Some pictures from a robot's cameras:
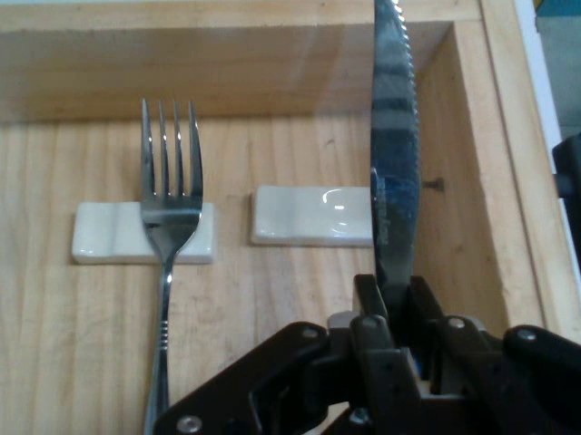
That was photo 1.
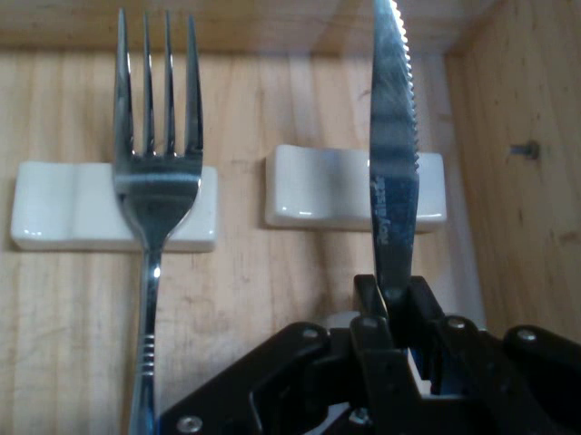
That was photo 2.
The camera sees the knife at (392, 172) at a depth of 6.8 in.
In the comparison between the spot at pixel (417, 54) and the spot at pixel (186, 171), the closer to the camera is the spot at pixel (186, 171).
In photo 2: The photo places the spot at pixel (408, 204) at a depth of 6.8 in.
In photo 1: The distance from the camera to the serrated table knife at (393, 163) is 6.8 in.
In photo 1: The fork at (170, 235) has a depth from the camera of 11.6 in.
